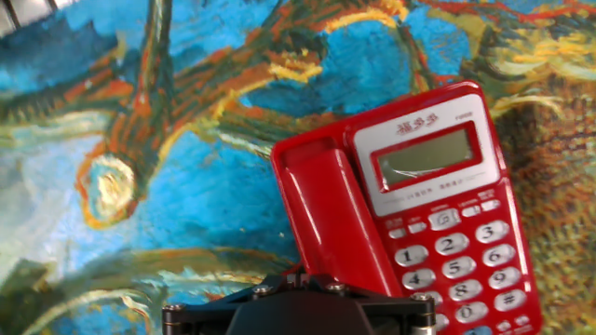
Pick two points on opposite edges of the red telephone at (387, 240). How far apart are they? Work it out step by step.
Actual size ≈ 16.2 cm
Endpoints: (304, 266), (515, 202)
Size in the image = √((515 - 304)² + (266 - 202)²) = 220 px
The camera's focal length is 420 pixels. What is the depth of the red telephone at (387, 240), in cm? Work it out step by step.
Distance = focal length × actual size / size in the image = 420 × 16.2 / 220 = 30.9 cm
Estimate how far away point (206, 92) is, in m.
0.377
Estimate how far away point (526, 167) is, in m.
0.351
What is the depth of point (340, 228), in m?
0.298
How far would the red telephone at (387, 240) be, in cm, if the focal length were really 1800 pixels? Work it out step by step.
Distance = focal length × actual size / size in the image = 1800 × 16.2 / 220 = 132.5 cm
